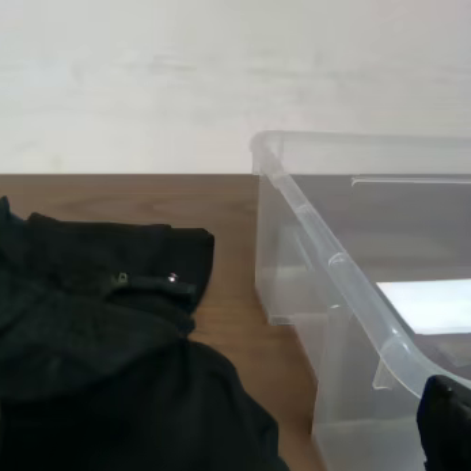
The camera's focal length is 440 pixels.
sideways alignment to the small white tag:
right: 8.3 inches
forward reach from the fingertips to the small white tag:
9.8 inches
